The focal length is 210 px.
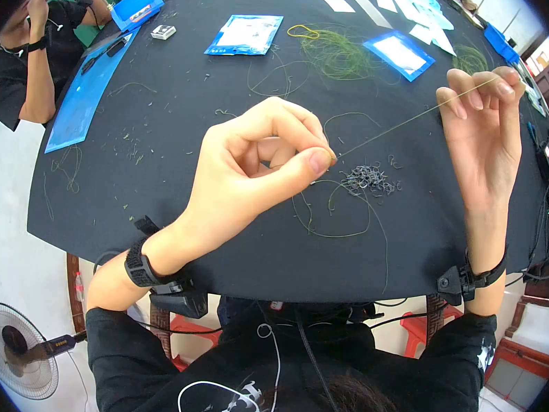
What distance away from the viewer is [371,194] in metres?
0.220

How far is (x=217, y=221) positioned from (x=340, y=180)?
5.92 inches

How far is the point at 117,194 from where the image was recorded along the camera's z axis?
239 mm

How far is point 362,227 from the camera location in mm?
215

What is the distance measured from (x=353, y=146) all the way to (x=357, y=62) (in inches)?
5.73

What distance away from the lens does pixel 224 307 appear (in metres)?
0.458

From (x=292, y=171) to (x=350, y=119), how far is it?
0.562 ft

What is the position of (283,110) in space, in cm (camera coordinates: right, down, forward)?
(0.6, -5.7, 11.8)

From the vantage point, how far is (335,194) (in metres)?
0.224

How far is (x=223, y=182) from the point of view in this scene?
120 millimetres

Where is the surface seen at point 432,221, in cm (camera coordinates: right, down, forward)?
(19.4, 1.8, 20.8)

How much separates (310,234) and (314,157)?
0.120m

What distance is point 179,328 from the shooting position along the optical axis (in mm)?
751

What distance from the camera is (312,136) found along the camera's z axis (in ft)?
0.386

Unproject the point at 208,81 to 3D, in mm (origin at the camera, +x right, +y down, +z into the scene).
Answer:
(-93, -177, 254)

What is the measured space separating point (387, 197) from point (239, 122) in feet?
0.608

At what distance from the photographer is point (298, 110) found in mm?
124
